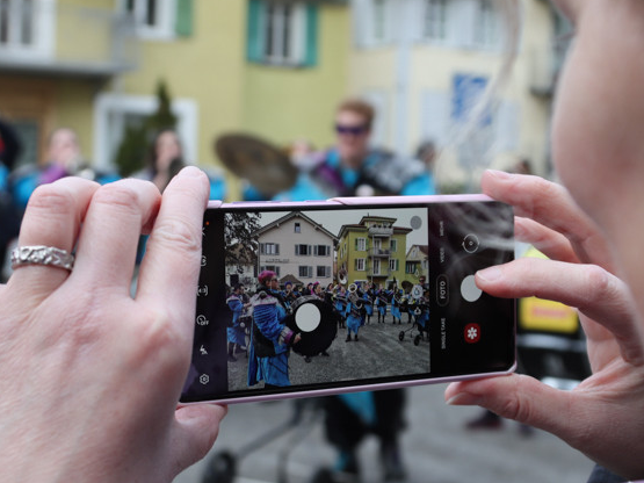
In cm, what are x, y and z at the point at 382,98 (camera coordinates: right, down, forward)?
(132, -315, 2375)

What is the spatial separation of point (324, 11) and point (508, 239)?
2250 cm

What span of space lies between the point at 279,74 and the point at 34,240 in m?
21.8

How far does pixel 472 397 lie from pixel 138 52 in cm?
1886

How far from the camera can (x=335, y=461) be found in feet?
19.9

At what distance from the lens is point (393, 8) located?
22.4 meters

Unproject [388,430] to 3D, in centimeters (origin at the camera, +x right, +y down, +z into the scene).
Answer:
(35, 101, 578)

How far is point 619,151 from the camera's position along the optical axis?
24.7 inches

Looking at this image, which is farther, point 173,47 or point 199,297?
point 173,47

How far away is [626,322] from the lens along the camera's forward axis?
1.15 m

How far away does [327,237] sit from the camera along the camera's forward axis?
112cm

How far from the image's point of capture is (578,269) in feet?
3.72

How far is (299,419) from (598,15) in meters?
5.57

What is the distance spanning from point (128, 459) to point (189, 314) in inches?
4.6

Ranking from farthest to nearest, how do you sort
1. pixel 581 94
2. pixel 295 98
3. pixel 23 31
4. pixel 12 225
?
pixel 295 98 > pixel 23 31 > pixel 12 225 > pixel 581 94

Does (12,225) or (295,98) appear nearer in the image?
(12,225)

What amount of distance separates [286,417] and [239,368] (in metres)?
6.87

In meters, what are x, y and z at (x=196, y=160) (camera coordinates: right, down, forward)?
(-2.38, -1.53, 20.44)

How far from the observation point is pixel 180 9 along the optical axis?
778 inches

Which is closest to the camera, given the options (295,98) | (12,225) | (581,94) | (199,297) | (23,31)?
(581,94)

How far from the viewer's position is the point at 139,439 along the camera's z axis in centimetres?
77

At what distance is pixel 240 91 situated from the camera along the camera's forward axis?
805 inches

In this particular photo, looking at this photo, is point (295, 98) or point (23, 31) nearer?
point (23, 31)
